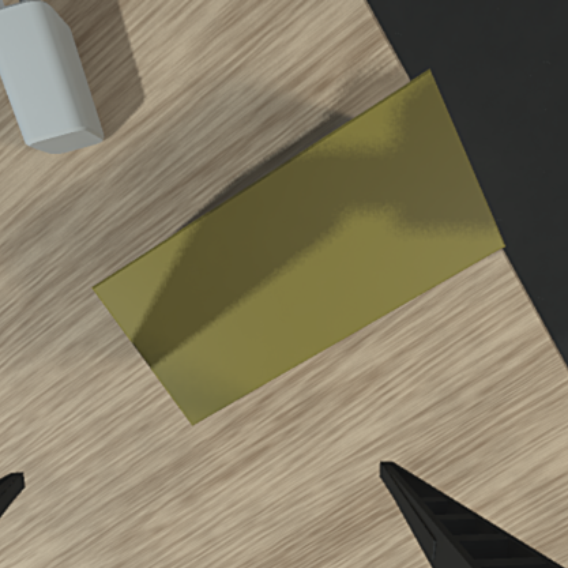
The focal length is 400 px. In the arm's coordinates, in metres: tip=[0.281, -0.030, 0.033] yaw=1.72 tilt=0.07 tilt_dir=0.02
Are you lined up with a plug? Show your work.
Plug: at (42, 76)
Going straight down, the gripper lands at: (218, 361)
Gap right in the image ≈ -0.059 m
Gap up in the image ≈ 0.124 m
Image right, in the arm's axes = (cos(yaw), sin(yaw)) = (cos(1.72), sin(1.72)) = (-0.149, 0.989)
Image up, in the arm's axes = (-sin(yaw), cos(yaw)) = (-0.989, -0.149)
Move = gap right × image right + gap up × image up = -0.059 × (-0.149, 0.989) + 0.124 × (-0.989, -0.149) = (-0.114, -0.077) m
Goal = tip + move = (0.281, -0.030) + (-0.114, -0.077) = (0.167, -0.107) m
Length of the move = √((-0.114)² + (-0.077)²) = 0.138 m
Lined up (within 0.02 m)? 0.138 ≥ 0.02, so no
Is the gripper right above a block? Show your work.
Block: at (307, 254)
Going straight down, the gripper lands at: (218, 361)
Gap right in the image ≈ 0.035 m
Gap up in the image ≈ 0.062 m
Image right, in the arm's axes = (cos(yaw), sin(yaw)) = (cos(1.72), sin(1.72)) = (-0.149, 0.989)
Image up, in the arm's axes = (-sin(yaw), cos(yaw)) = (-0.989, -0.149)
Move = gap right × image right + gap up × image up = 0.035 × (-0.149, 0.989) + 0.062 × (-0.989, -0.149) = (-0.067, 0.025) m
Goal = tip + move = (0.281, -0.030) + (-0.067, 0.025) = (0.214, -0.005) m
Length of the move = √((-0.067)² + 0.025²) = 0.072 m
Lined up (within 0.02 m)? 0.072 ≥ 0.02, so no
